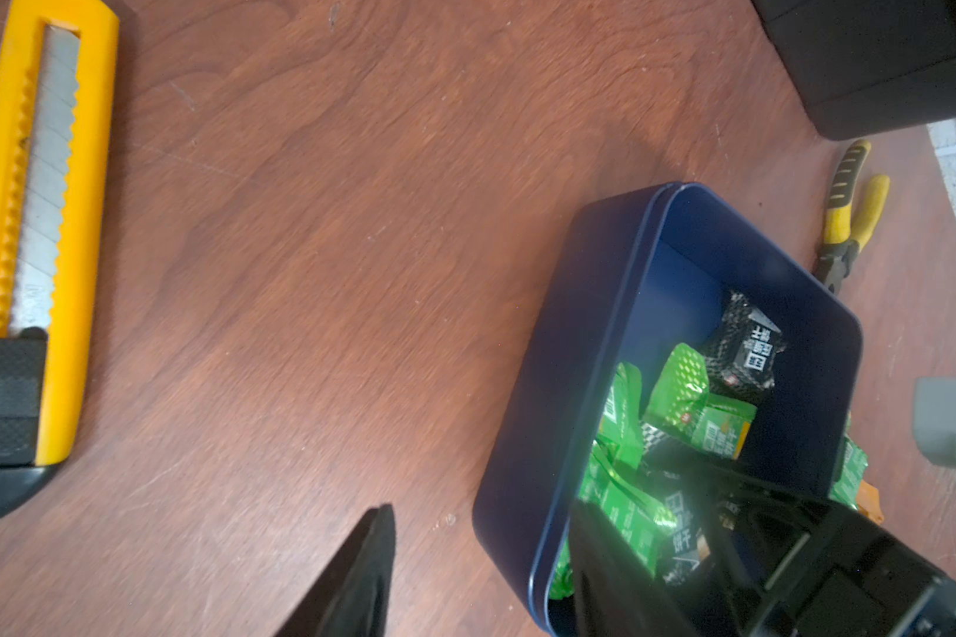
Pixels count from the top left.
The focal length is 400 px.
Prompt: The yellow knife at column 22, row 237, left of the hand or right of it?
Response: Left.

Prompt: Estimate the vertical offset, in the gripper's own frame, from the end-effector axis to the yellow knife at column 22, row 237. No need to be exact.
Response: 5 cm up.

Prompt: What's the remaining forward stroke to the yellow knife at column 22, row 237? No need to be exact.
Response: About 5 cm.

